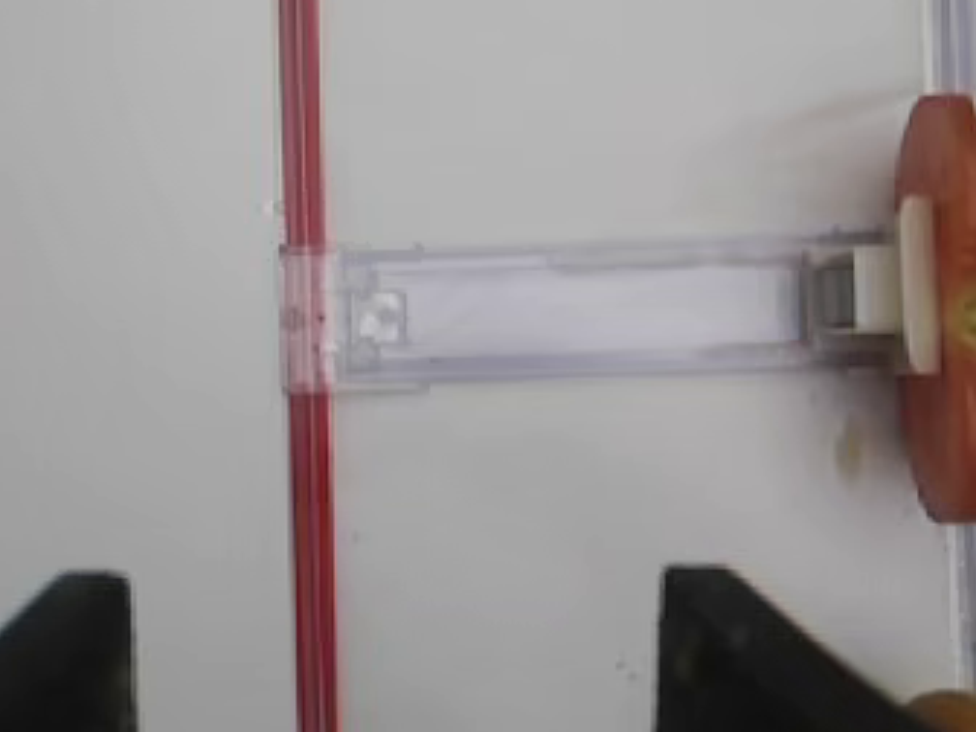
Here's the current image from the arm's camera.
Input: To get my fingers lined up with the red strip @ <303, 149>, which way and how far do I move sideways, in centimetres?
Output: Left 2.0 centimetres.
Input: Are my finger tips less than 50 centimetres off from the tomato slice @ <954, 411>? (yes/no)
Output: Yes.
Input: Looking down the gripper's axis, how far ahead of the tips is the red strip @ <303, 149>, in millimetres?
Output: 263 millimetres.
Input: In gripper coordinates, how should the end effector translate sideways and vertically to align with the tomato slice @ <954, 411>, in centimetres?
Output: Right 12.1 centimetres, then down 5.5 centimetres.
